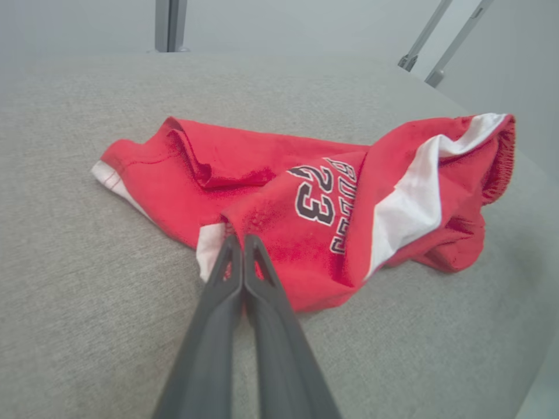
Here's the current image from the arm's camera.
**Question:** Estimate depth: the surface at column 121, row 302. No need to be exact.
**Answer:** around 0.14 meters

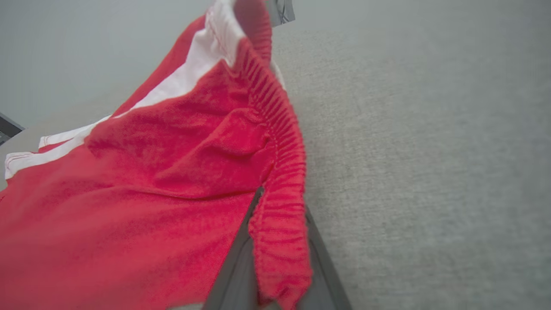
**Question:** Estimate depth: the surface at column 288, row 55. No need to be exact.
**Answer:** around 0.19 meters

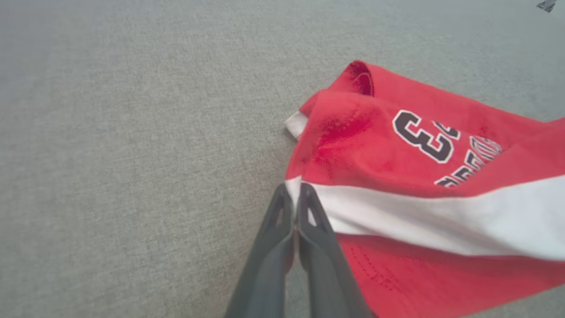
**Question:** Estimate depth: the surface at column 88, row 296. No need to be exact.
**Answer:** around 0.10 meters

